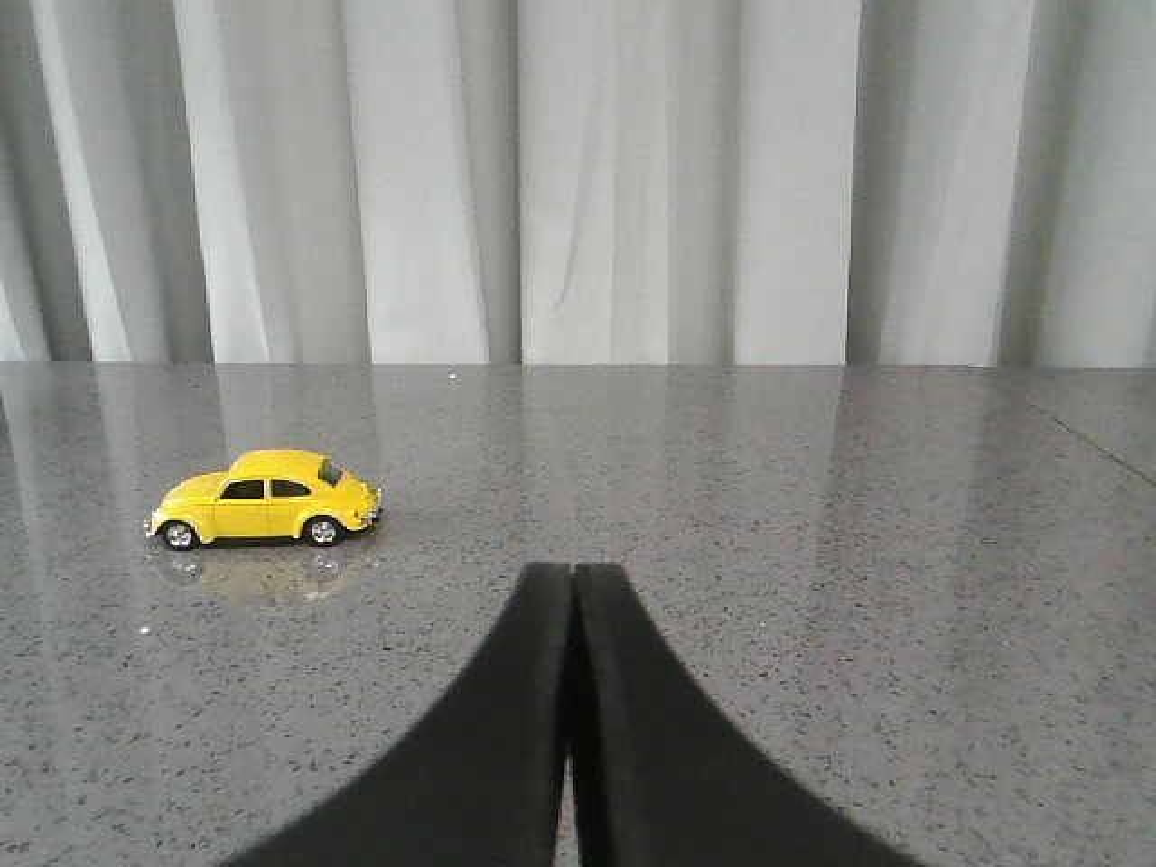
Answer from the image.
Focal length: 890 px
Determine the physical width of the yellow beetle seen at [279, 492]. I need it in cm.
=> 4.4
